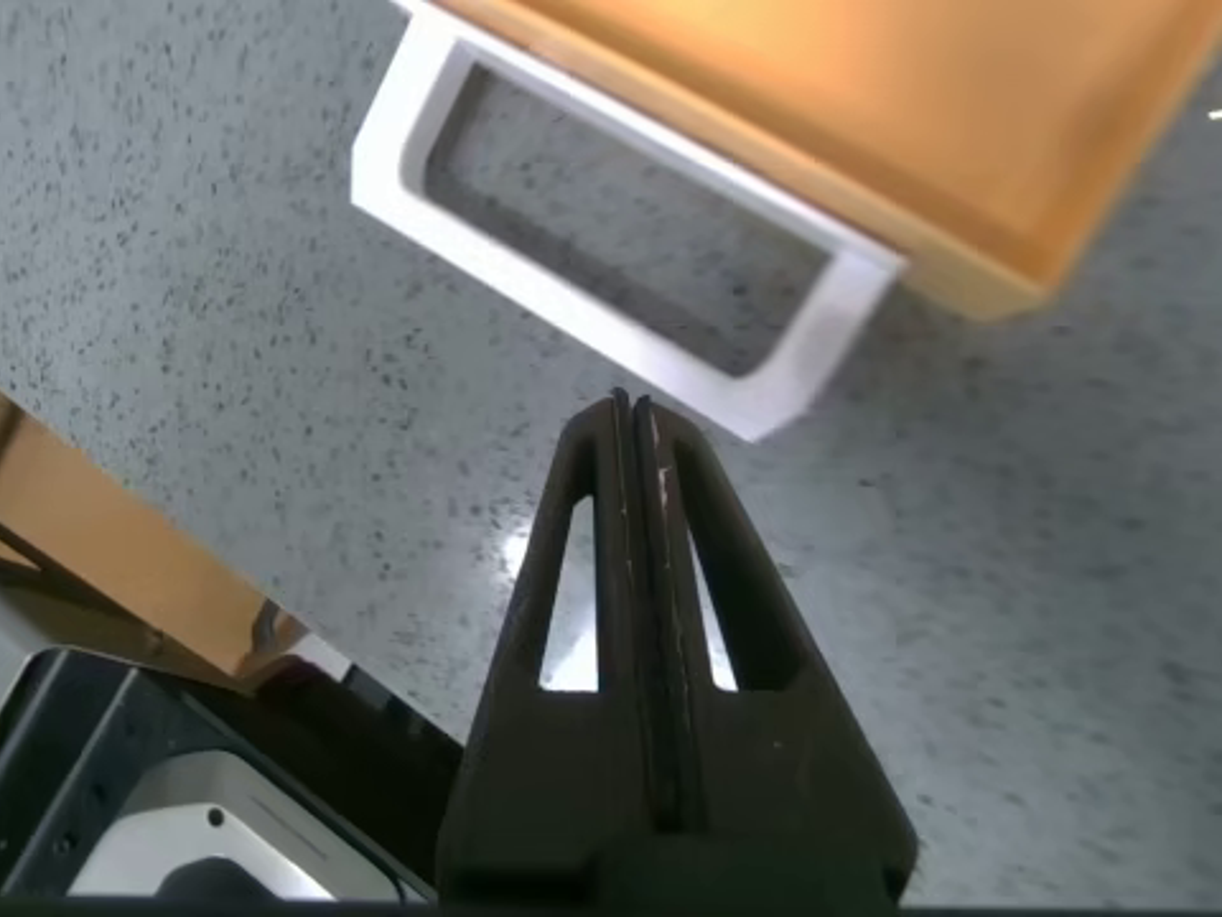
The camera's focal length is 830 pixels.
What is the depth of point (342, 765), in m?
0.38
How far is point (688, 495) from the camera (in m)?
0.11
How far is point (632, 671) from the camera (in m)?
0.08
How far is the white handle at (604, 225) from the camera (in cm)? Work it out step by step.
Real size ≈ 14.4 cm
Opposite edges: (379, 99), (841, 358)
Apparent size = √((841 − 379)² + (358 − 99)²) = 530 px
Depth = focal length × real size / apparent size = 830 × 14.4 / 530 = 22.6 cm
